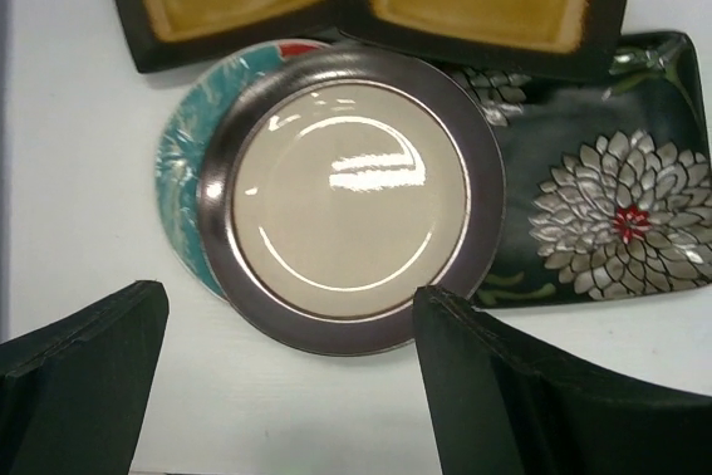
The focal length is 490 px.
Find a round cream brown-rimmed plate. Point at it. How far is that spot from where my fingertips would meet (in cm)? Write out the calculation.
Where the fingertips would meet: at (287, 293), depth ~ 14.9 cm
Round cream brown-rimmed plate: at (353, 181), depth ~ 36.9 cm
Forward = object depth - fingertip depth = 36.9 - 14.9 = 22.0 cm
Right of the fingertips ~ 4.1 cm
Down from the fingertips ~ -5.9 cm
Straight-line distance = sqrt(forward**2 + right**2 + down**2) = sqrt(22.0**2 + 4.1**2 + (-5.9)**2) = 23.1 cm
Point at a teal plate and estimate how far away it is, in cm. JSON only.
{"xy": [214, 93], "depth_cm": 38.8}
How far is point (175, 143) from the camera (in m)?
0.389
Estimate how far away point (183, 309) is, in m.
0.409
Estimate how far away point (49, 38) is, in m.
0.426
